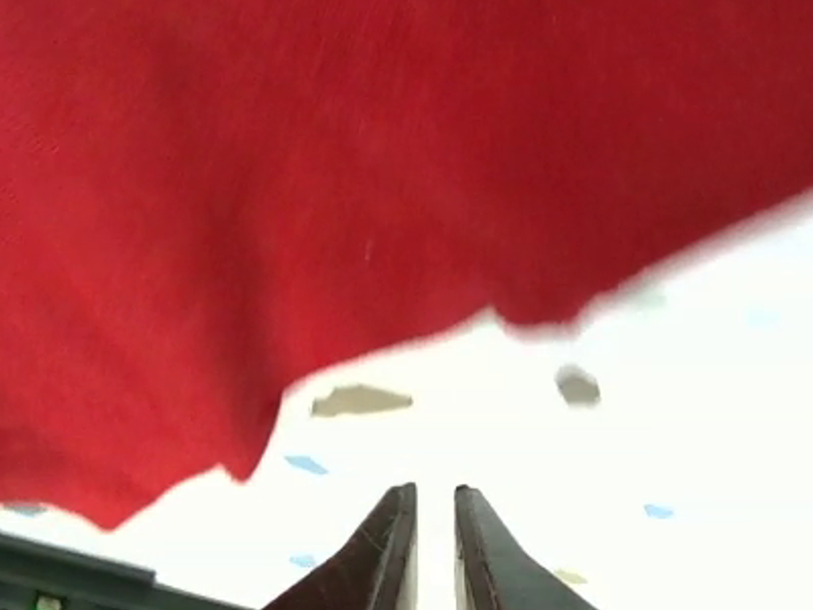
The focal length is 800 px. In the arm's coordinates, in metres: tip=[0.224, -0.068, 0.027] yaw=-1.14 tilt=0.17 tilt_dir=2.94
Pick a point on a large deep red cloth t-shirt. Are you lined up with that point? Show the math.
Large deep red cloth t-shirt: at (124, 165)
Where the gripper would land: (444, 396)
Gap right in the image ≈ -0.045 m
Gap up in the image ≈ 0.059 m
Image right, in the arm's axes = (cos(yaw), sin(yaw)) = (cos(-1.14), sin(-1.14)) = (0.418, -0.909)
Image up, in the arm's axes = (-sin(yaw), cos(yaw)) = (0.909, 0.418)
Move = gap right · image right + gap up · image up = -0.045 · (0.418, -0.909) + 0.059 · (0.909, 0.418) = (0.035, 0.066) m
Goal = tip + move = (0.224, -0.068) + (0.035, 0.066) = (0.259, -0.002) m
Distance to move = √(0.035² + 0.066²) = 0.075 m
Lined up (within 0.02 m)? 0.075 ≥ 0.02, so no
